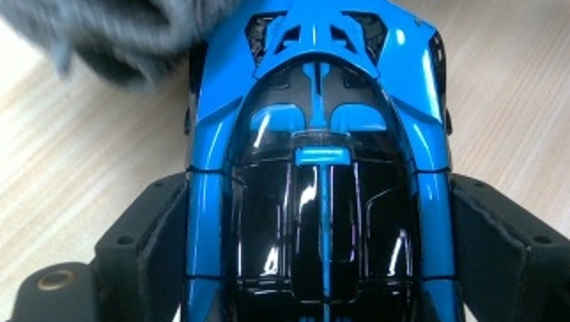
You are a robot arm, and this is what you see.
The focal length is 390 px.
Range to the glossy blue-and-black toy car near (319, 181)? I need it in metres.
0.076 meters
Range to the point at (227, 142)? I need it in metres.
0.086 meters
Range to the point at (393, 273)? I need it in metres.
0.075 meters
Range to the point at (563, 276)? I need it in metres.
0.061 meters
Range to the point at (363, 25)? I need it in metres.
0.097 meters
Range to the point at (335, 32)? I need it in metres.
0.097 meters
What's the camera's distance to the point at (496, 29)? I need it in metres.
0.180 meters
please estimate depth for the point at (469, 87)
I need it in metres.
0.166 meters
